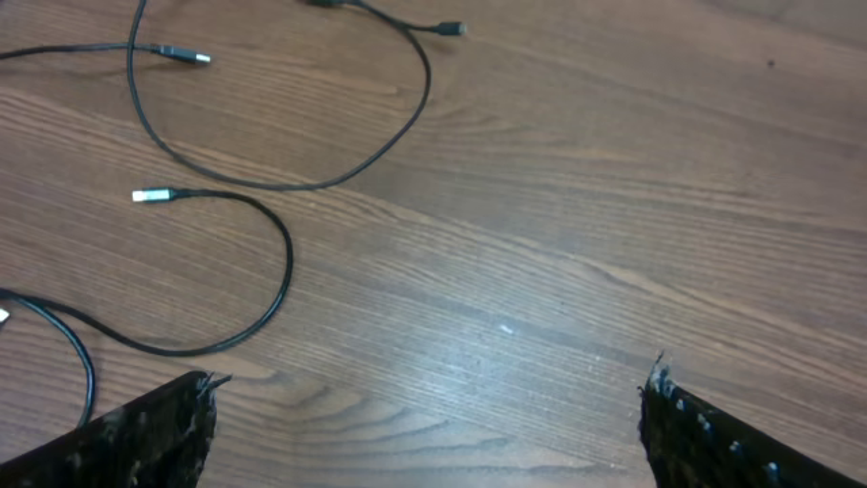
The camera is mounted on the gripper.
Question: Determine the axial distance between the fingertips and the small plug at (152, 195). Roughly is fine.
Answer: Something like 11 inches.

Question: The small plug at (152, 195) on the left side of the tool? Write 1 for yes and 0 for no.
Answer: 1

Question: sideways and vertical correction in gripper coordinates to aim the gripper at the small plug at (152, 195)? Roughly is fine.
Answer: Move the gripper 9 inches left and 2 inches down.

